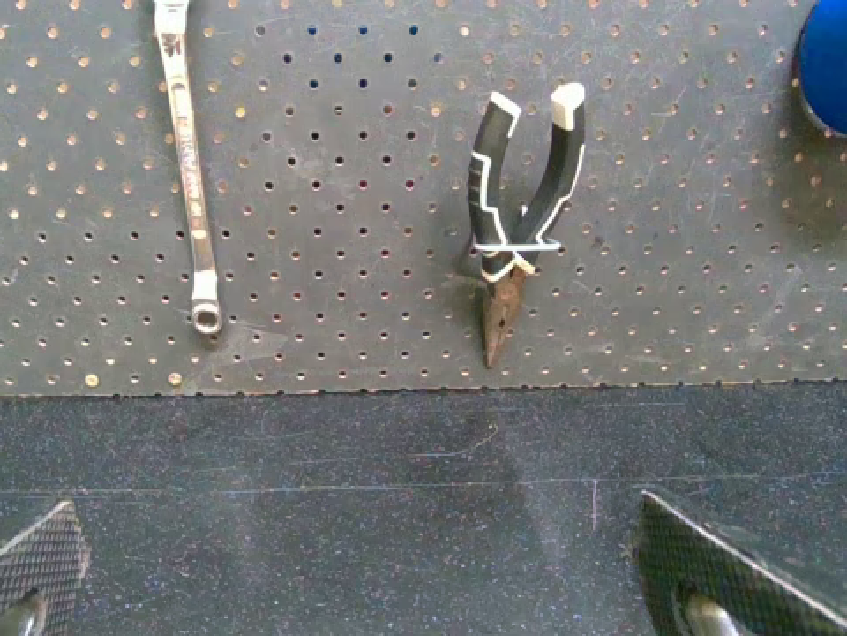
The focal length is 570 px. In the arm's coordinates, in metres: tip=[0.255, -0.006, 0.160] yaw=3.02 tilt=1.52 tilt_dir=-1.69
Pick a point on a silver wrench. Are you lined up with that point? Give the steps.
Silver wrench: at (170, 41)
Where the gripper would land if lowered vertically: below the picture
Error right in the picture ~ -0.099 m
Error up in the picture ~ 0.224 m
Picture right, in the arm's axes = (cos(yaw), sin(yaw)) = (cos(3.02), sin(3.02)) = (-0.993, 0.121)
Picture up, in the arm's axes = (-sin(yaw), cos(yaw)) = (-0.121, -0.993)
Move = error right * picture right + error up * picture up = -0.099 * (-0.993, 0.121) + 0.224 * (-0.121, -0.993) = (0.071, -0.234) m
New position = tip + move = (0.255, -0.006) + (0.071, -0.234) = (0.326, -0.240) m
Length of the move = sqrt(0.071**2 + (-0.234)**2) = 0.245 m
Lined up (within 0.02 m)? 0.245 >= 0.02, so no
